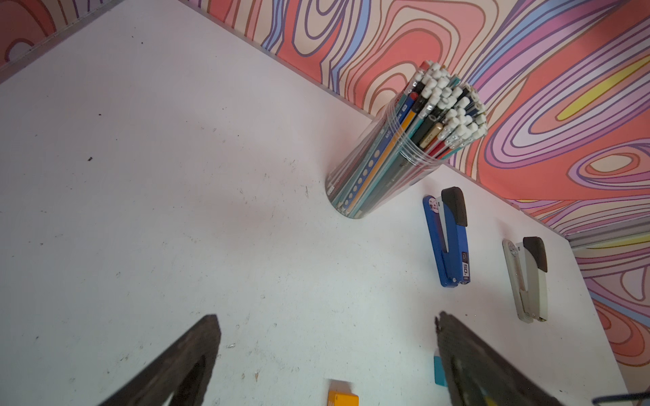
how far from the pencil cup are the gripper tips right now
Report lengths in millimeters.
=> 178
